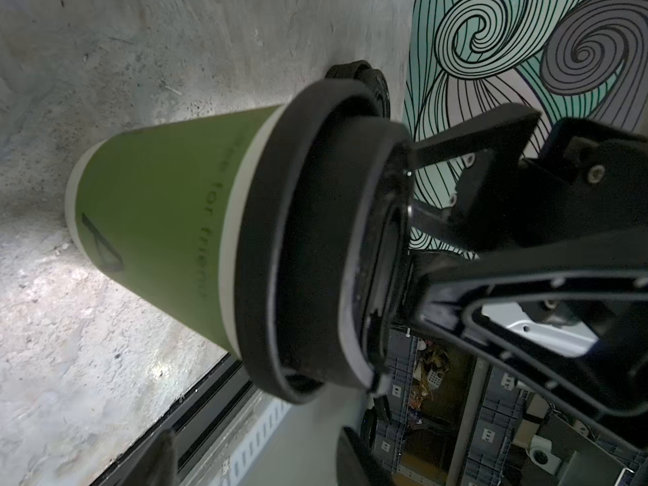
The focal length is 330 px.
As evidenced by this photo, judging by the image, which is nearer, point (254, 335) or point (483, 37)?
point (254, 335)

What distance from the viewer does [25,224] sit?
0.108 metres

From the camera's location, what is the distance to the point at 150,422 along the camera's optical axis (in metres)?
0.181

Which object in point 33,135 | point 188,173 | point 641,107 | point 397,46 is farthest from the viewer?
point 641,107

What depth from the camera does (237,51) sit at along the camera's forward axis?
0.670ft

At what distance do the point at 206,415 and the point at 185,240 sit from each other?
0.196 metres

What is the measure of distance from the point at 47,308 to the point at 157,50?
12.2 centimetres

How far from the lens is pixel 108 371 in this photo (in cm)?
15.0

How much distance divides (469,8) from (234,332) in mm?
681

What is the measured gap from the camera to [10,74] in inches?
3.86

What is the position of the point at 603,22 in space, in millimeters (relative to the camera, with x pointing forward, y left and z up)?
(556, -373, 283)

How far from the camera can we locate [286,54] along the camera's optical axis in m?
0.256

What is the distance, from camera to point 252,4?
210mm

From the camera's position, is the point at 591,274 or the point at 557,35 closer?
the point at 591,274

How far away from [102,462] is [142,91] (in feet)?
0.585

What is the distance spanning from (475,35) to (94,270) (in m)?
0.665

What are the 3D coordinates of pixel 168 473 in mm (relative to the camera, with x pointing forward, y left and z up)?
(73, 37, -52)

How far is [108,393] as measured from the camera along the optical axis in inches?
5.95

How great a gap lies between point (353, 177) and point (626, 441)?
0.104 meters

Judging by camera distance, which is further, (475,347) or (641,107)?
(641,107)

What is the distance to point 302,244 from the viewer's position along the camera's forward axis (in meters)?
0.076

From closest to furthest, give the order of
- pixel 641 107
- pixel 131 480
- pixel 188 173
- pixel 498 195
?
pixel 131 480
pixel 188 173
pixel 498 195
pixel 641 107

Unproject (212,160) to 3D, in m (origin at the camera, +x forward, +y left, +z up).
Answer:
(0.083, 0.029, 0.020)
